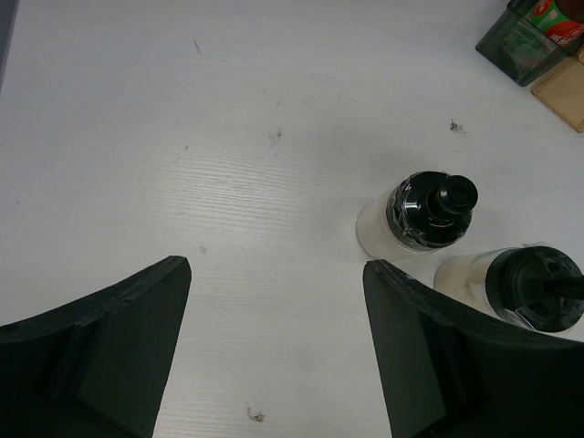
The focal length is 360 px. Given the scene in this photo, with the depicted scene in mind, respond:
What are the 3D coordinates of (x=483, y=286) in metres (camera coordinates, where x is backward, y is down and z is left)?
(-0.271, 0.047, -0.149)

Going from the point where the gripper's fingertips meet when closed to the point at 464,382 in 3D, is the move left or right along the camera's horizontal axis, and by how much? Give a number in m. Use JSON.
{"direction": "right", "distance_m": 0.040}

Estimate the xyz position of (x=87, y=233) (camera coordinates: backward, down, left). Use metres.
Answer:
(-0.342, 0.008, 0.194)

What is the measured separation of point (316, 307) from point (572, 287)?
0.651ft

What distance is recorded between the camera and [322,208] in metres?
0.36

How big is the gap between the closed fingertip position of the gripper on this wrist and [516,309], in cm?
19.4

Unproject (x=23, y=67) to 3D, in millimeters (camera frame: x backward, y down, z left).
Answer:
(-368, -163, 276)

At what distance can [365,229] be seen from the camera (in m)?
0.33

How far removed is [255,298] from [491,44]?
0.37 m

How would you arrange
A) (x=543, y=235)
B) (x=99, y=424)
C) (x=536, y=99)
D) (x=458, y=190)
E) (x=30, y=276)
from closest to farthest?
(x=99, y=424), (x=458, y=190), (x=30, y=276), (x=543, y=235), (x=536, y=99)

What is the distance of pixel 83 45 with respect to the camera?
0.38m

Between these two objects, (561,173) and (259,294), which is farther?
(561,173)

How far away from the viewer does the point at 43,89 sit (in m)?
0.36

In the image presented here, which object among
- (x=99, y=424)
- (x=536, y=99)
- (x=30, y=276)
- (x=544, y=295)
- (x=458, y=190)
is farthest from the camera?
(x=536, y=99)

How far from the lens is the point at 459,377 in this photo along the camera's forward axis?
0.07 meters

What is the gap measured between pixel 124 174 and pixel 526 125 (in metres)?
0.43

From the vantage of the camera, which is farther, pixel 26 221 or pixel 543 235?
pixel 543 235

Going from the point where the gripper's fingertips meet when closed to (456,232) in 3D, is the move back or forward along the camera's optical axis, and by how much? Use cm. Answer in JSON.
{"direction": "forward", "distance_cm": 9.9}

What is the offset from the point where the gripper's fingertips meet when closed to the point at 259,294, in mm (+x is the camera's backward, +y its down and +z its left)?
(-192, 50, 22)

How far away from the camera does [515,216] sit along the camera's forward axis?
37.2 centimetres

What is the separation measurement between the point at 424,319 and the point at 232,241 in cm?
27.5

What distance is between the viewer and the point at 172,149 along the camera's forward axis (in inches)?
14.24

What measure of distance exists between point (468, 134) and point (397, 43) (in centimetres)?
13.0

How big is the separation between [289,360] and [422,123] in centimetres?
28.1

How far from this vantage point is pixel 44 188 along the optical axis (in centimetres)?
34.7

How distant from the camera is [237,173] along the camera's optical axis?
1.186 ft

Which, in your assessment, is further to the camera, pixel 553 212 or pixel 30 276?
pixel 553 212
